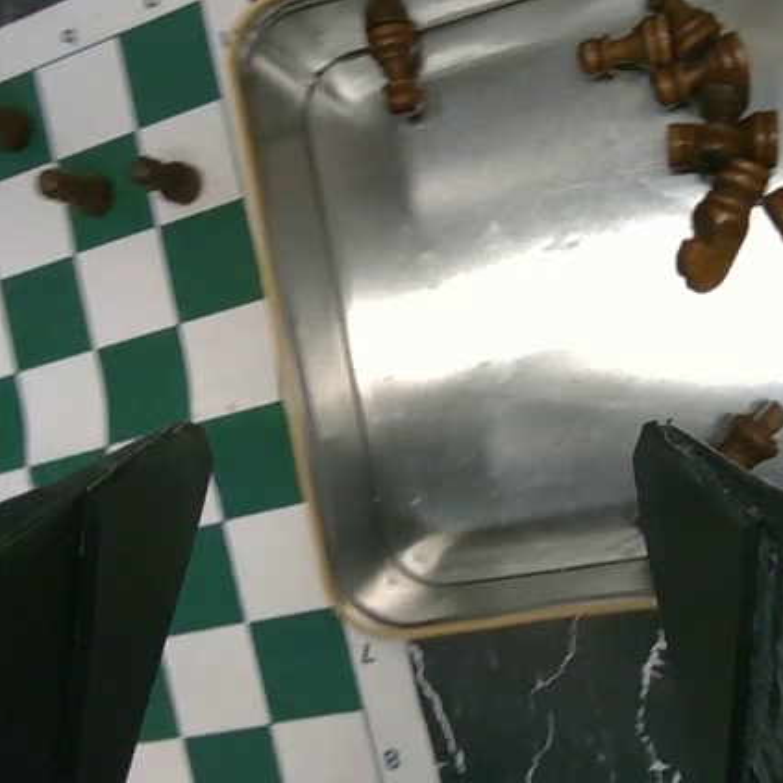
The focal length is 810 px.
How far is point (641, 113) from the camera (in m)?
0.249
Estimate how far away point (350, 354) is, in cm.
27.2
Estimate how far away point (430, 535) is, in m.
0.266
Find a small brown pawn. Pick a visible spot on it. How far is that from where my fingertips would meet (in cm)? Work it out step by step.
Where the fingertips would meet: pixel (416, 442), depth ≈ 14.9 cm
Small brown pawn: pixel (84, 191), depth ≈ 28.7 cm
Ahead = object depth − fingertip depth = 28.7 − 14.9 = 13.8 cm
Right of the fingertips ≈ -12.7 cm
Down from the fingertips ≈ -7.3 cm
Total distance = √(ahead² + right² + down²) = √(13.8² + (-12.7)² + (-7.3)²) = 20.1 cm
